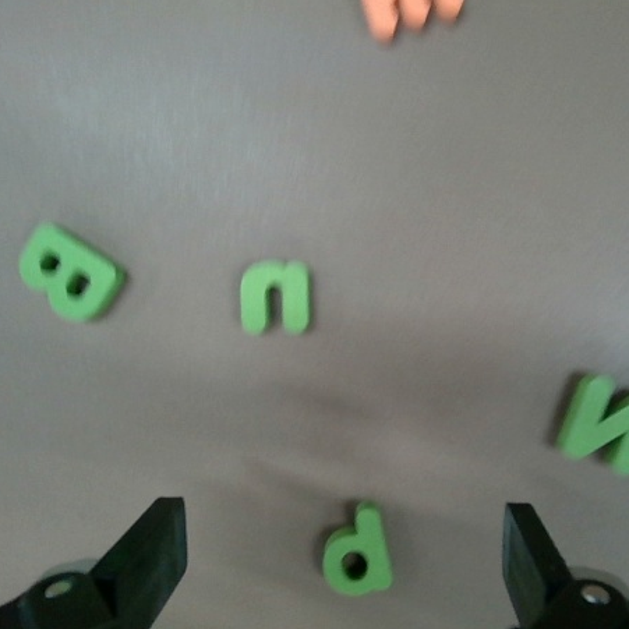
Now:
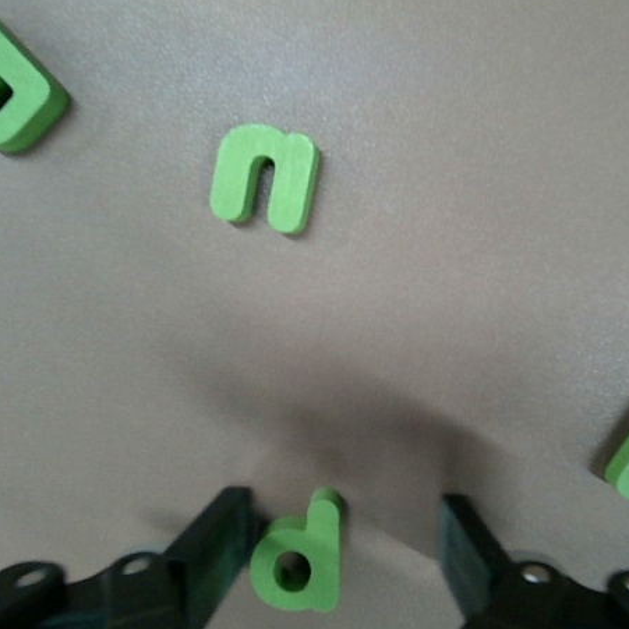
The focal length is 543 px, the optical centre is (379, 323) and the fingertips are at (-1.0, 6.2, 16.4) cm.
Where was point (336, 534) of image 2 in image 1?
[381, 533]
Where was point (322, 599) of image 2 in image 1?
[379, 581]
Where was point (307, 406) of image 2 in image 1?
[339, 447]
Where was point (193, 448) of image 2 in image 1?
[262, 495]
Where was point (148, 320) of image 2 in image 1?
[211, 413]
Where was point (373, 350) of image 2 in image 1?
[375, 397]
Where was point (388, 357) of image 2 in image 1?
[387, 400]
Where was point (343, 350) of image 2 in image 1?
[355, 402]
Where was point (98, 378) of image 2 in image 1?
[183, 462]
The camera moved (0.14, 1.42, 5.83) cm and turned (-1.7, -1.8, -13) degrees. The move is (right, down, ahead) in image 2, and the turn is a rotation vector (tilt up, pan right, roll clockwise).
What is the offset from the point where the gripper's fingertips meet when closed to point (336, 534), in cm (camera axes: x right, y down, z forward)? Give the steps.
In image 1: (381, 533)
Lens distortion: small
With the camera's turn undone = (381, 533) rotated by (1.7, 1.8, 13) degrees = (353, 512)
Shift in y = 512 − 534 = -22 px
Pixels from centre = 512 − 323 = 189 px
Depth = (focal length × move down − pixels from centre × move ahead) / shift = (543 × 1.42 − 189 × 5.83) / (-22) = (771.06 − 1101.87) / (-22) = -330.81 / (-22) = 15.0 cm
Right of the camera = (x − centre x) × depth / focal length = (336 − 379) × 15.0 / 543 = -1.2 cm
Down from the camera = (y − centre y) × depth / focal length = (534 − 323) × 15.0 / 543 = 5.8 cm
From the fingertips = (right, down, depth) − fingertips = (-1.2, 5.8, 15.0) − (-1.0, 6.2, 16.4) = (-0.2, -0.4, -1.4) cm
Between the fingers? yes
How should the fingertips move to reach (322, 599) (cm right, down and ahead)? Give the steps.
In image 1: (379, 581)
Lens distortion: small
With the camera's turn undone = (379, 581) rotated by (1.7, 1.8, 13) degrees = (340, 557)
Shift in y = 557 − 599 = -42 px
Pixels from centre = 557 − 323 = 234 px
Depth = (focal length × move down − pixels from centre × move ahead) / shift = (543 × 1.42 − 234 × 5.83) / (-42) = (771.06 − 1364.22) / (-42) = -593.16 / (-42) = 14.1 cm
Right of the camera = (x − centre x) × depth / focal length = (322 − 379) × 14.1 / 543 = -1.5 cm
Down from the camera = (y − centre y) × depth / focal length = (599 − 323) × 14.1 / 543 = 7.2 cm
From the fingertips = (right, down, depth) − fingertips = (-1.5, 7.2, 14.1) − (-1.0, 6.2, 16.4) = (-0.5, 1.0, -2.3) cm
Between the fingers? yes
